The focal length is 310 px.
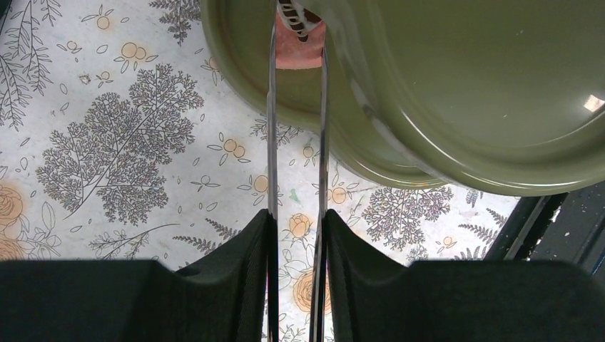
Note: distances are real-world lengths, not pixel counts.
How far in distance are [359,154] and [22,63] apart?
0.242 metres

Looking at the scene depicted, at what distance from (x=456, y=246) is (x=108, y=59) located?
305mm

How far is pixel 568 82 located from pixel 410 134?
0.060 metres

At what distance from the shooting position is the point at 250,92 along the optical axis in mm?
214

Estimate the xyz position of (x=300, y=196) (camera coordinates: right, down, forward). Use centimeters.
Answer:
(-0.3, 1.7, 23.8)

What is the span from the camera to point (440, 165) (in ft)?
0.340

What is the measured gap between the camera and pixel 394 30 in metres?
0.090

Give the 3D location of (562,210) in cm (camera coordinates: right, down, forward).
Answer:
(22.5, 3.2, 26.4)

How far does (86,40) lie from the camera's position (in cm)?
21.0

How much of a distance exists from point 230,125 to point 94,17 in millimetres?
117

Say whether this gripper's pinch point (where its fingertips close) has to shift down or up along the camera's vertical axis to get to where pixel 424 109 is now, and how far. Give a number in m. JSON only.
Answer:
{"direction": "up", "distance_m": 0.040}

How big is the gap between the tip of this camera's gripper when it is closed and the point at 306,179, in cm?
9.0

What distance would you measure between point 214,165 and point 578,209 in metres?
0.312

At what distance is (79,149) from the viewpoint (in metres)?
0.217

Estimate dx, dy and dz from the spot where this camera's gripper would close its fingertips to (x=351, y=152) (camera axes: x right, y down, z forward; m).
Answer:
(0.037, -0.035, 0.078)

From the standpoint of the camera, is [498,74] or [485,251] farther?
[485,251]

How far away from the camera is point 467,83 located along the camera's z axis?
3.97 inches

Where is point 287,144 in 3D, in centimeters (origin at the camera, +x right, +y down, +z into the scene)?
(-1.3, -2.2, 23.3)

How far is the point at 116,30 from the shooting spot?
8.33 inches

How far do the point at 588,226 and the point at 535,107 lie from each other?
0.804 feet

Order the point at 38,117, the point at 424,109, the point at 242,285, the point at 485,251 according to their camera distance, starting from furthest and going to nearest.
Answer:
the point at 485,251 → the point at 38,117 → the point at 424,109 → the point at 242,285

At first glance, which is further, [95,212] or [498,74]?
[95,212]

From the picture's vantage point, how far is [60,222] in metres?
0.220

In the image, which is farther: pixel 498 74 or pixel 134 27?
pixel 134 27

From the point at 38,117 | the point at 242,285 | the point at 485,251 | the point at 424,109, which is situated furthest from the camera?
the point at 485,251

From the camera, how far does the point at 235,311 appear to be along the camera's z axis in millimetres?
58

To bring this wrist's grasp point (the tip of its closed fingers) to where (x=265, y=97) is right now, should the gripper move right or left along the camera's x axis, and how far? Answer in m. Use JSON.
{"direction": "left", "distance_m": 0.025}
